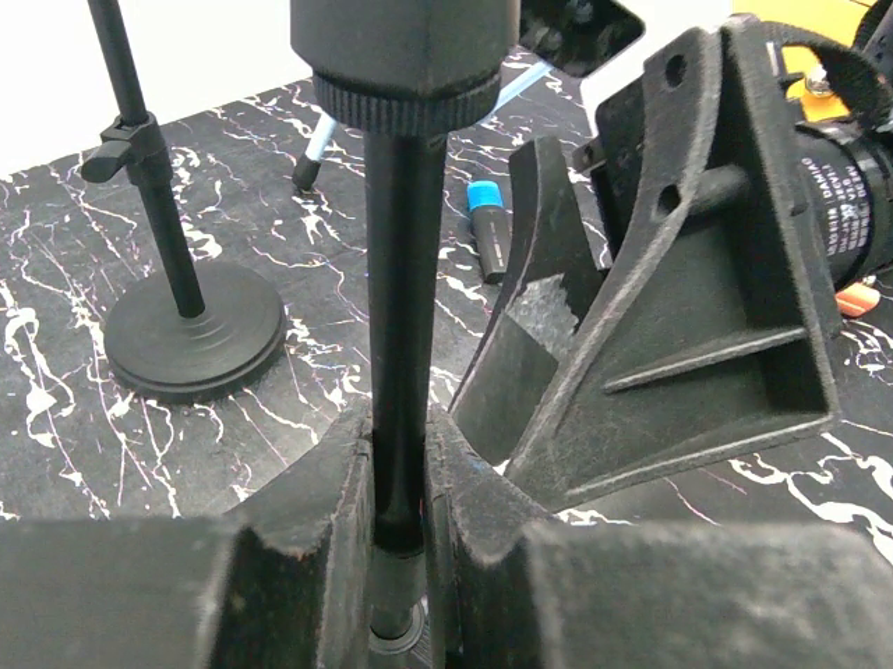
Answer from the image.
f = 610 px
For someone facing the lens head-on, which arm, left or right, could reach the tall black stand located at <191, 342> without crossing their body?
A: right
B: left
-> A
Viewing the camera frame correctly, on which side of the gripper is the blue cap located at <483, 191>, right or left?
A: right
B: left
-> A
